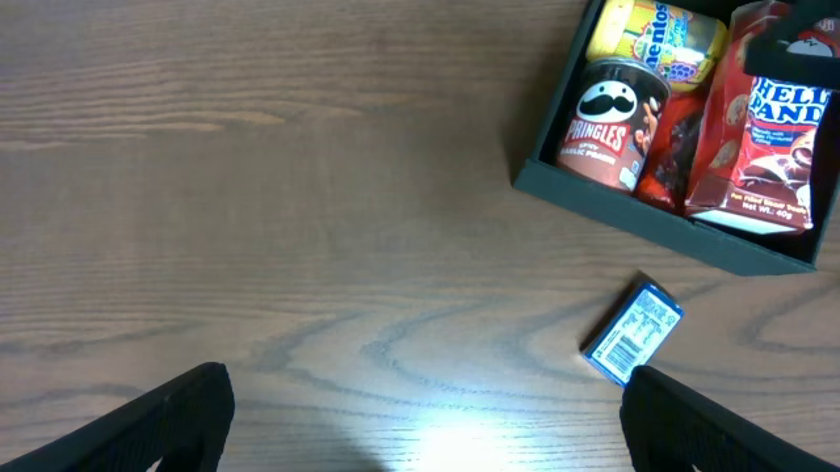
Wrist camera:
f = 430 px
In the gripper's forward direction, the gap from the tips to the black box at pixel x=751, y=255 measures 18.1 cm.
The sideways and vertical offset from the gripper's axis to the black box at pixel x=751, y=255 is 22.3 cm to the right and 6.6 cm down.
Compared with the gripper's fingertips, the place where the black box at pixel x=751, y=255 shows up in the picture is higher.
